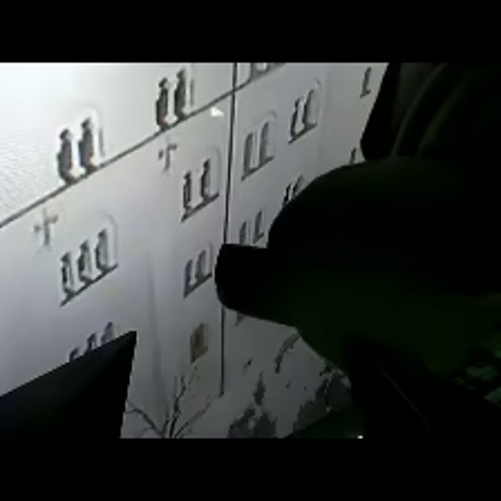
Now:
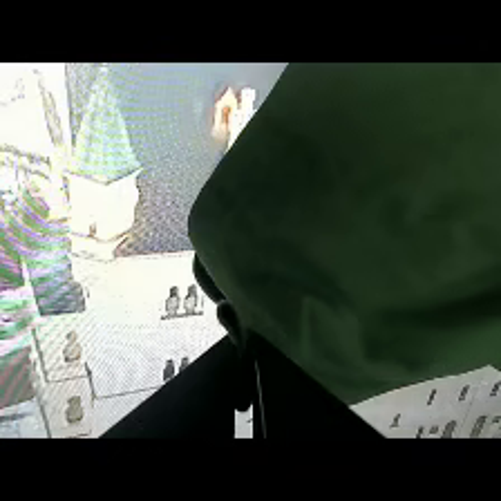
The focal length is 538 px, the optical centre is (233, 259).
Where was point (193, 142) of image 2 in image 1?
out of view
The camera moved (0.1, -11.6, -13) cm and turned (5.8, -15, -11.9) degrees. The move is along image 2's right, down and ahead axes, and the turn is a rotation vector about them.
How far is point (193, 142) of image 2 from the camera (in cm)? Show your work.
In image 1: out of view, so can't triangulate
Estimated depth ≈ 22.4 cm
